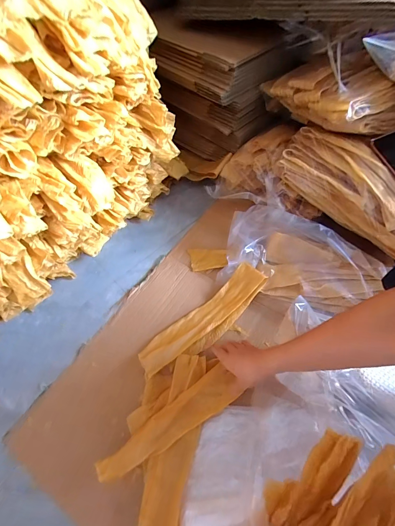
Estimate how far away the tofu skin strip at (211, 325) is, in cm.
65.0
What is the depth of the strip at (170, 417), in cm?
51.9
